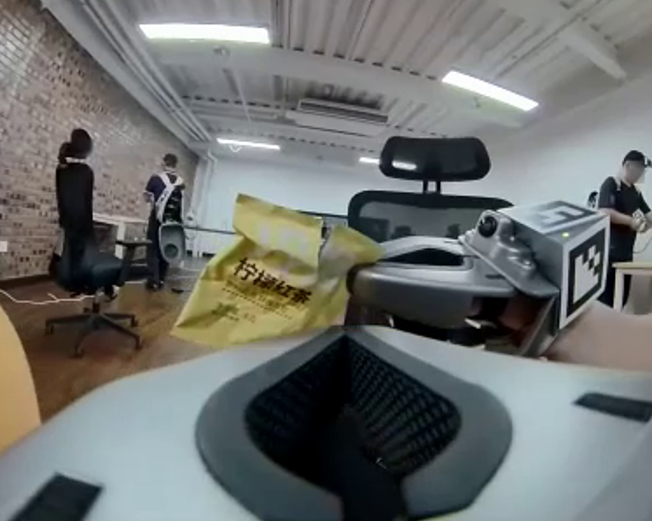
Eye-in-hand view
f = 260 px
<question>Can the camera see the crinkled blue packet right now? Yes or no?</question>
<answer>No</answer>
<question>Please report the distance between the lens and the packet. Answer in feet.</question>
<answer>Roughly 0.5 feet.</answer>
